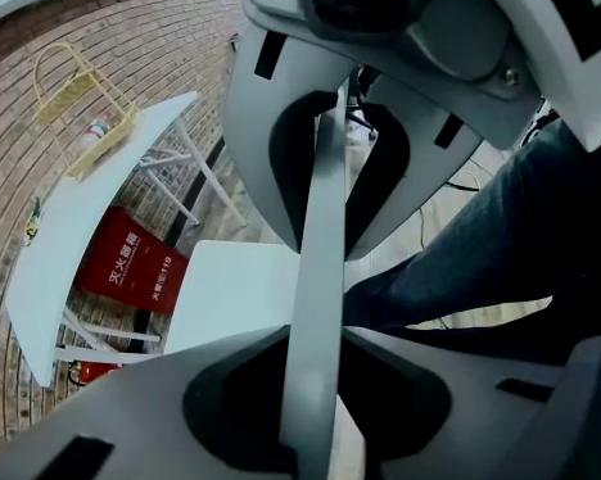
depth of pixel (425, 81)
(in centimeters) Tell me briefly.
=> From the viewpoint of this photo, pixel (425, 81) is 5.8 cm away.
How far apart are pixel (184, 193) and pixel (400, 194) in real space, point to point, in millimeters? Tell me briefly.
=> Pixel (400, 194) lies at a distance from pixel (184, 193) of about 1377 mm.
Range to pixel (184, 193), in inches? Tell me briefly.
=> Pixel (184, 193) lies at roughly 45.9 in from the camera.
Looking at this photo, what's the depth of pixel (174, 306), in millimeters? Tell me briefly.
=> The estimated depth of pixel (174, 306) from the camera is 879 mm.
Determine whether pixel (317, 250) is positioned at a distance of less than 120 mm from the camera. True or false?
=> true
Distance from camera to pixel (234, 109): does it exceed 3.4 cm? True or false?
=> true
